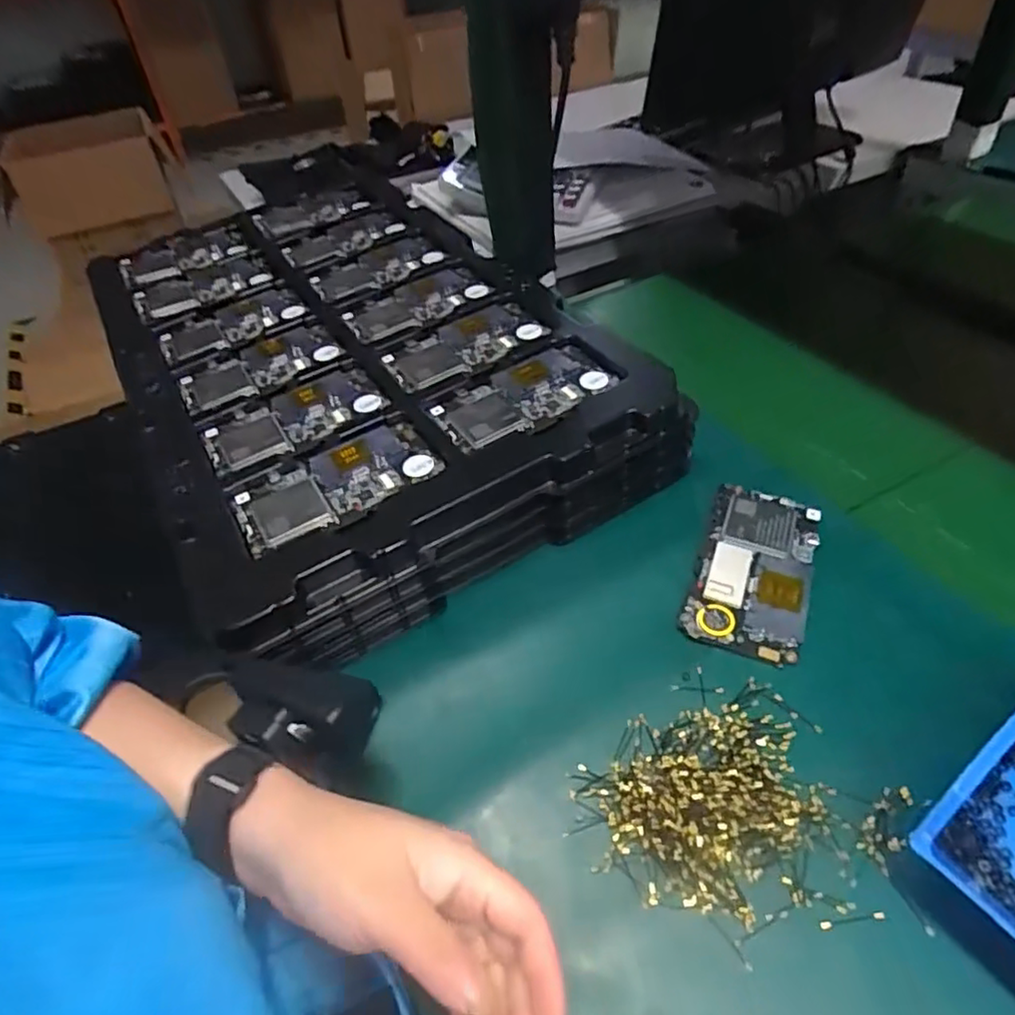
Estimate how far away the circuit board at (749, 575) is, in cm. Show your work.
Edge pixels: (782, 495), (733, 652)
Physical size ≈ 10.2 cm
Size in pixels = √((782 − 733)² + (652 − 495)²) = 164 px
Focal length ≈ 640 px
Distance = focal length × physical size ÷ size in pixels = 640 × 10.2 ÷ 164 = 39.8 cm
